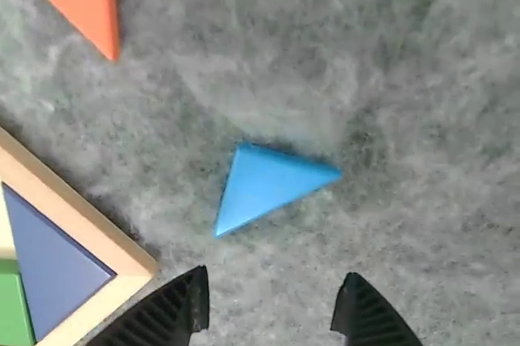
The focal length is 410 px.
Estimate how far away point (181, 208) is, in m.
0.14
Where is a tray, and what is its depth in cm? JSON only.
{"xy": [73, 211], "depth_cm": 13.5}
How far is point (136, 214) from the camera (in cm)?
14.5
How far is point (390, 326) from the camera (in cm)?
9.9
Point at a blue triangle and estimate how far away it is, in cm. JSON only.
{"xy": [271, 186], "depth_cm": 13.1}
